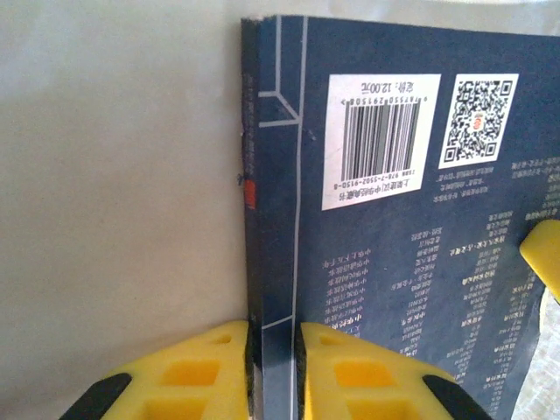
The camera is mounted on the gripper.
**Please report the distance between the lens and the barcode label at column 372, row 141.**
I'd estimate 0.080 m.

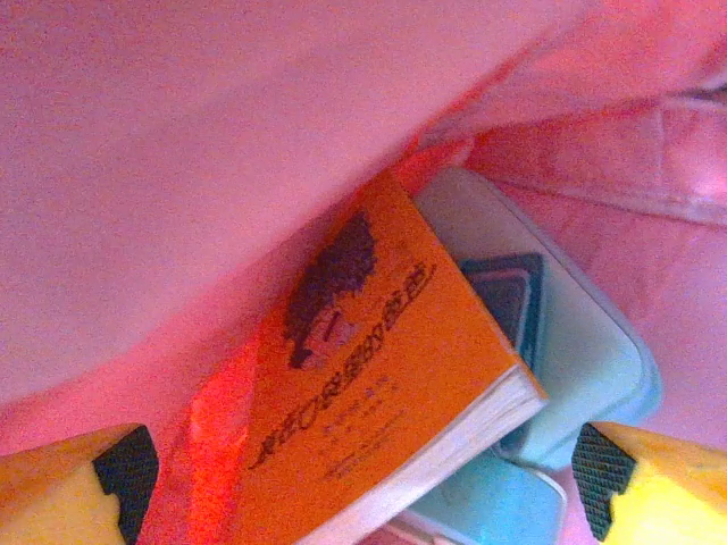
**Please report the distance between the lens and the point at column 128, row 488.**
I'd estimate 0.085 m.

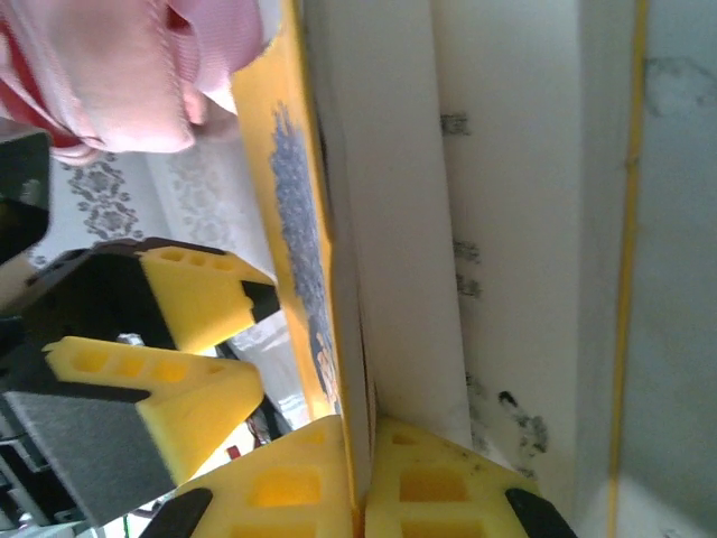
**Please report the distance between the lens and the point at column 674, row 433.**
I'd estimate 0.071 m.

